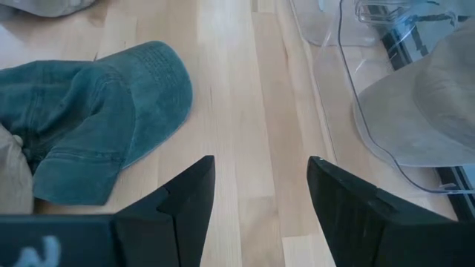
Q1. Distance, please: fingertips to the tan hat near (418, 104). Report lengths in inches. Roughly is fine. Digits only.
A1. 11

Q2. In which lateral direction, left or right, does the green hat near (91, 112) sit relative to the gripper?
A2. left

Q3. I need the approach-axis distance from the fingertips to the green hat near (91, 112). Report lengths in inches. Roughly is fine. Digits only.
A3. 7

